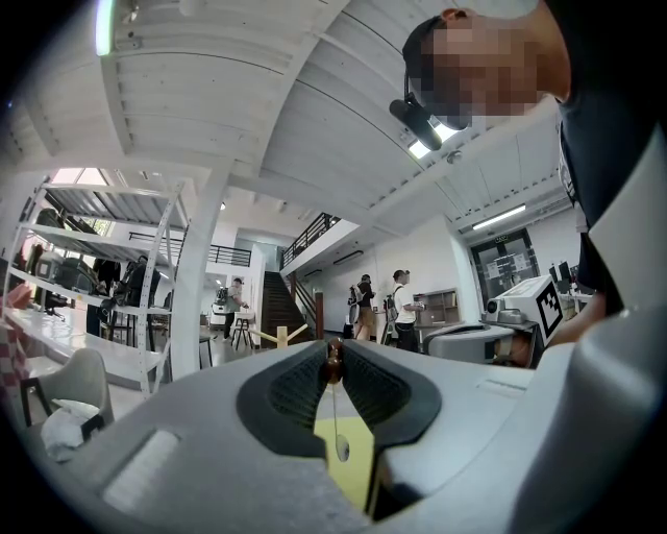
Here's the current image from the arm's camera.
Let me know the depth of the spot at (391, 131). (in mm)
1446 millimetres
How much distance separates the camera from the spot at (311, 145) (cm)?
163.8 centimetres
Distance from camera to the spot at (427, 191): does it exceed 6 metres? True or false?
False
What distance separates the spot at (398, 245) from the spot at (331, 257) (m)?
2.250 metres
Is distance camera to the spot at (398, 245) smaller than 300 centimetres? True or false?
False
